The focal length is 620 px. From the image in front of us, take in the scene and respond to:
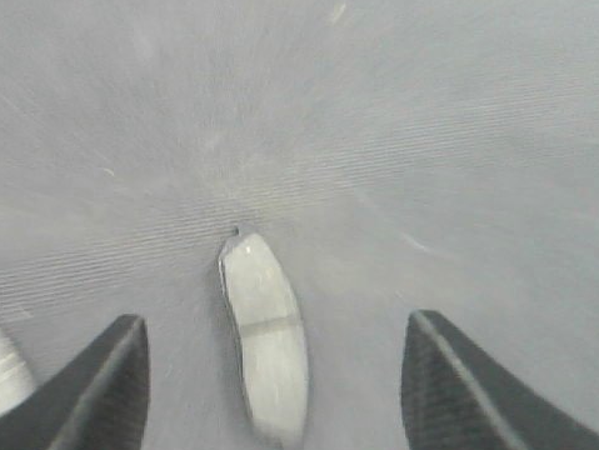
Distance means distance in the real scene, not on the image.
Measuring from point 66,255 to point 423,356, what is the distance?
0.845ft

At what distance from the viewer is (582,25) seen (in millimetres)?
455

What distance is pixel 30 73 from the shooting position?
0.352m

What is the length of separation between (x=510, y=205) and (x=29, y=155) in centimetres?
28.8

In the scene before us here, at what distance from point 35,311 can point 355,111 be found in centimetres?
22.0

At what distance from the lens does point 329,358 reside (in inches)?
13.31

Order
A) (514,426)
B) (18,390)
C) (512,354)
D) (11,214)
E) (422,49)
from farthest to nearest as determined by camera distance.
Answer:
(422,49) > (512,354) > (11,214) > (18,390) > (514,426)

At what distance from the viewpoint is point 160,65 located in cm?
37.2

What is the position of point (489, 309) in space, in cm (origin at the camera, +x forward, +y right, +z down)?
(36.7, 11.1, 4.9)

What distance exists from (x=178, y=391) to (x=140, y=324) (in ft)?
0.701

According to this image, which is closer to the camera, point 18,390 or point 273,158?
point 18,390

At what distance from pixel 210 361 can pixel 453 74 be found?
247 millimetres

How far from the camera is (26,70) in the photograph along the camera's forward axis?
35.2 cm

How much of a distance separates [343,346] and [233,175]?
116mm

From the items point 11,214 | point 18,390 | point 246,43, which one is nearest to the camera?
point 18,390

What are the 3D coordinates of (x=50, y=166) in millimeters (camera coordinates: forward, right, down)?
(337, -138, -32)

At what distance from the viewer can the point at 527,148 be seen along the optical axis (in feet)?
1.340

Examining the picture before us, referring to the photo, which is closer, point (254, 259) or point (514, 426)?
point (514, 426)

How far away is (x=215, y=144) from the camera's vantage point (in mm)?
363

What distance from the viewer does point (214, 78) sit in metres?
0.377

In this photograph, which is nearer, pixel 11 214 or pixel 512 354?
pixel 11 214

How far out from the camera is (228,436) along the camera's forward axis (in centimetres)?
31.4

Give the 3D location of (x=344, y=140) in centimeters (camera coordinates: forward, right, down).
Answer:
(38.2, 2.8, -5.3)
